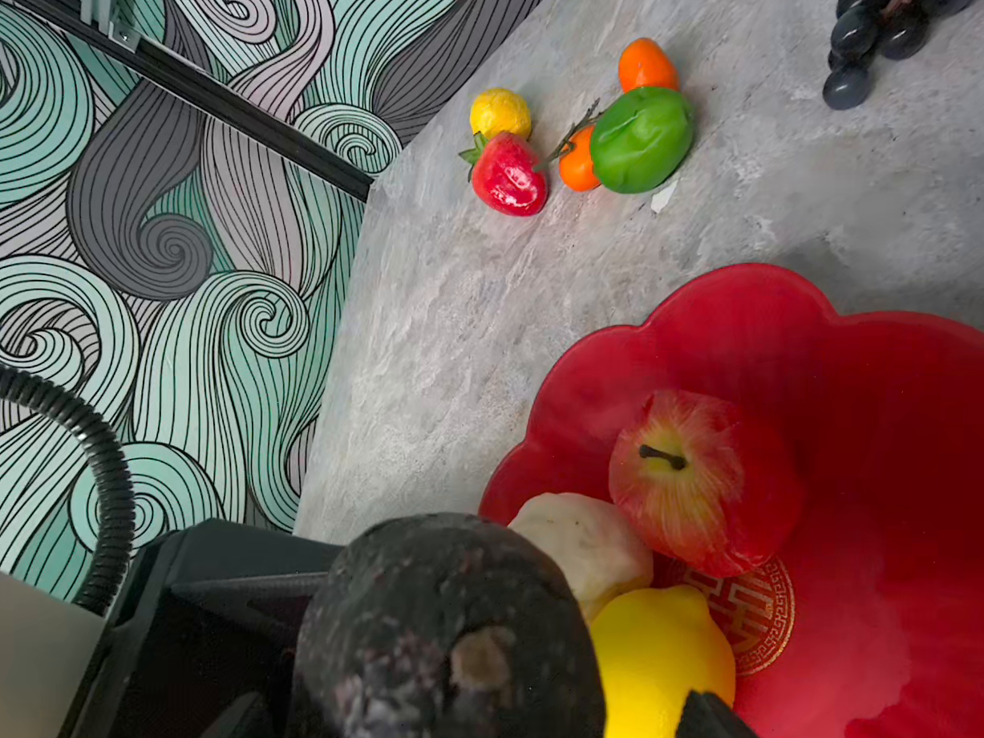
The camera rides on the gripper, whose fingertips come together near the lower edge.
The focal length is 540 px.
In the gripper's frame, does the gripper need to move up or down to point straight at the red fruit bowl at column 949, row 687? down
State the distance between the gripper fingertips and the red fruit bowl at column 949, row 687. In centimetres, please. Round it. 17
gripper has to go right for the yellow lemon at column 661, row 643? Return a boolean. true
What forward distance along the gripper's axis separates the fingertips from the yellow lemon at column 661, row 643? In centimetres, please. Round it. 8
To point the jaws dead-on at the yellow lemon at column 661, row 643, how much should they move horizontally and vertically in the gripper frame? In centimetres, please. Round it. 7 to the right, then 8 down
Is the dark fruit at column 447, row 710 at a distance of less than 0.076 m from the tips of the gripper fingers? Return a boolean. true
